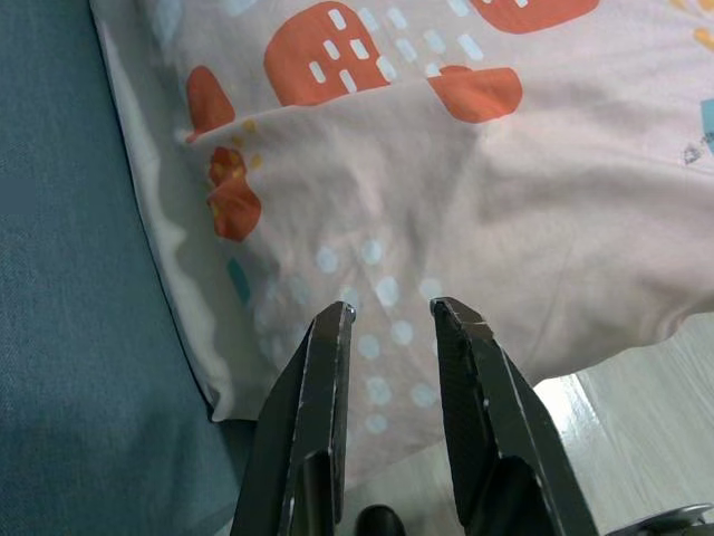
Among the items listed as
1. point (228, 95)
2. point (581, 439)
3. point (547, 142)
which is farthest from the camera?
point (581, 439)

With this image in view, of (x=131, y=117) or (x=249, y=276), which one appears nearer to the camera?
(x=249, y=276)

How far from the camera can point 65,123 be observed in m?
0.298

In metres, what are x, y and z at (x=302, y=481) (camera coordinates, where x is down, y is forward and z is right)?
(0.032, 0.067, -0.009)

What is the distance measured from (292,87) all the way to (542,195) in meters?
0.142

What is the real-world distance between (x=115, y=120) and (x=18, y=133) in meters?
0.181

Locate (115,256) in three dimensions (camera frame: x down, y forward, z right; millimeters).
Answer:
(-6, 299, -162)

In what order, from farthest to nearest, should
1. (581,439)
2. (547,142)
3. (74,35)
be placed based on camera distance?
(581,439) > (74,35) > (547,142)

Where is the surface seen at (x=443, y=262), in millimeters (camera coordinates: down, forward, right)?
(-1, 210, 38)

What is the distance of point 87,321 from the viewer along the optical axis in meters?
0.235

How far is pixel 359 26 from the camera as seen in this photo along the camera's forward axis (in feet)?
0.814

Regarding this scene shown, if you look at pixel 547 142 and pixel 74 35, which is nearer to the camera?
pixel 547 142

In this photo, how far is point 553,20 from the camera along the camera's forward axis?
0.768 feet

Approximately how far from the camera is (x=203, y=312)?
33.3 centimetres

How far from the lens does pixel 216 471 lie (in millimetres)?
329

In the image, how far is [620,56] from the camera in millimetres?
228

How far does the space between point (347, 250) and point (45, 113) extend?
0.214m

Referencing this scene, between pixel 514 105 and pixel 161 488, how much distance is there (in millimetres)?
270

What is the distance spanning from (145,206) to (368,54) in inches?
8.88

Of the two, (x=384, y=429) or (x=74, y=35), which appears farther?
(x=74, y=35)

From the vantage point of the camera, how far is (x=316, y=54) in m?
0.249

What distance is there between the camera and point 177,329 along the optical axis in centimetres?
33.6

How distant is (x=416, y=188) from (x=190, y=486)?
22.8cm
